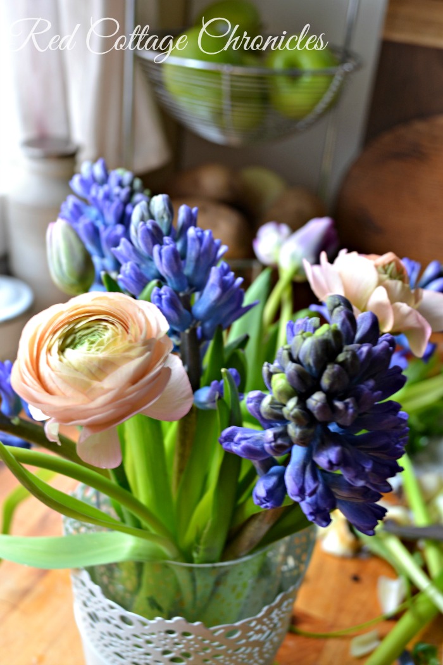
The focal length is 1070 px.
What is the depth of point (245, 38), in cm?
111.3
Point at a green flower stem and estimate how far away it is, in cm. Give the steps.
Position in the image: (93, 483)
Endpoints: (11, 448), (171, 535)
Span in pixels = sqrt((171 - 11)^2 + (535 - 448)^2) = 182 px
Actual span ≈ 9.1 cm
Distance = focal length * actual span / span in pixels = 1070 * 9.1 / 182 = 53.5 cm
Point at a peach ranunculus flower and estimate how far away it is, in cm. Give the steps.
Position in the image: (100, 370)
Endpoints: (18, 354), (190, 388)
Span in pixels = sqrt((190 - 18)^2 + (388 - 354)^2) = 175 px
Actual span ≈ 8.0 cm
Distance = focal length * actual span / span in pixels = 1070 * 8.0 / 175 = 48.9 cm
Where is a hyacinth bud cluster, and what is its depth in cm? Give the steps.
Position in the image: (327, 419)
Endpoints: (311, 520), (343, 297)
Span in pixels = sqrt((343 - 311)^2 + (520 - 297)^2) = 225 px
Actual span ≈ 10.4 cm
Distance = focal length * actual span / span in pixels = 1070 * 10.4 / 225 = 49.5 cm
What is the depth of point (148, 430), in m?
0.56
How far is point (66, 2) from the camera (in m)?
1.02
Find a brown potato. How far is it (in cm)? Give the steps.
Position in the image: (222, 224)
Endpoints: (177, 197), (252, 249)
Span in pixels = sqrt((252 - 177)^2 + (249 - 197)^2) = 91 px
Actual span ≈ 9.4 cm
Distance = focal length * actual span / span in pixels = 1070 * 9.4 / 91 = 110.5 cm
